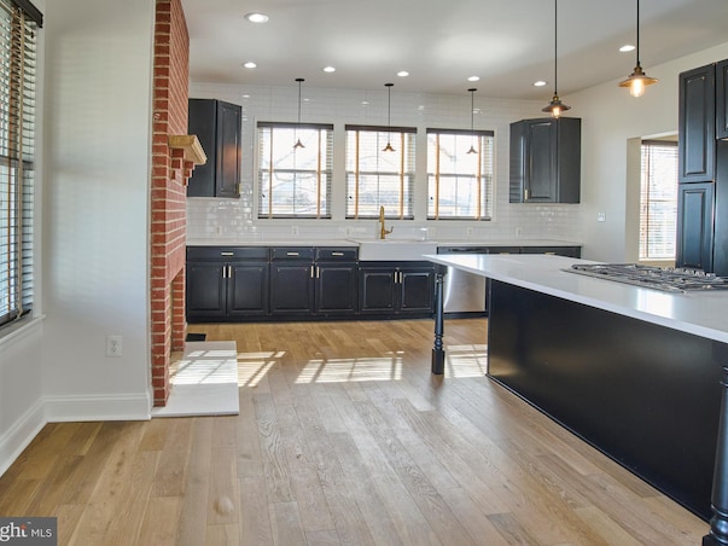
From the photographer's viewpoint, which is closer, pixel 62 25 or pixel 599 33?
pixel 62 25

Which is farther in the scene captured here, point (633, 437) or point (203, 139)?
point (203, 139)

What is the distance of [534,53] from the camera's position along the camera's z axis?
5789 millimetres

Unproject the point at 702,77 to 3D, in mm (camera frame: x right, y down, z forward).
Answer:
(2623, -1514, 4926)

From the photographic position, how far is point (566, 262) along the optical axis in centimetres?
438

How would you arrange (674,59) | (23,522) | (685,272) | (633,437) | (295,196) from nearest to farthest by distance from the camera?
(23,522)
(633,437)
(685,272)
(674,59)
(295,196)

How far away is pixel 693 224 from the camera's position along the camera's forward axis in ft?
16.8

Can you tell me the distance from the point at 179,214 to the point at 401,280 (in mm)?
3010

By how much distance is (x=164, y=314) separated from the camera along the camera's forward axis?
373 centimetres

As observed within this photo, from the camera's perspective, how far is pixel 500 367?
449 centimetres

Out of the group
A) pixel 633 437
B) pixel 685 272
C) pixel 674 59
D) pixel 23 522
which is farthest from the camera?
pixel 674 59

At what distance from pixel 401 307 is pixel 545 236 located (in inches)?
90.6

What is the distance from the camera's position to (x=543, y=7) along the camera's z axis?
4598mm

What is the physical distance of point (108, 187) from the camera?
3.44 m

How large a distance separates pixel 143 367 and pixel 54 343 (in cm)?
48

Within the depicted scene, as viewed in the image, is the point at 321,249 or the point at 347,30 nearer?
the point at 347,30

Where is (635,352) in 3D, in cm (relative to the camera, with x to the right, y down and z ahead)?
(128, 37, 298)

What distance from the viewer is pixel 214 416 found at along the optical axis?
3.62 meters

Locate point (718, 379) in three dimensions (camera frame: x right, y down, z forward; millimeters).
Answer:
(1379, 415, 2468)

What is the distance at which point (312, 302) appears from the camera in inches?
271

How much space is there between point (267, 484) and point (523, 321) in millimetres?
2181

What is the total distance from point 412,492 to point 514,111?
6263 millimetres

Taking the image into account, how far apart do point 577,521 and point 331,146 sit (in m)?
5.70
